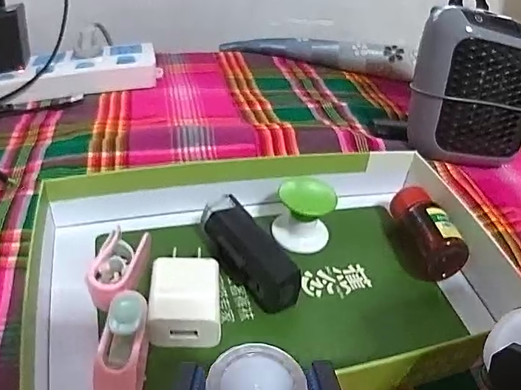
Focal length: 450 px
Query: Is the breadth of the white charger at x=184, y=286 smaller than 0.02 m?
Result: no
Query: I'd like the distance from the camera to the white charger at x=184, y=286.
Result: Judging by eye, the white charger at x=184, y=286 is 0.206 m from the camera.
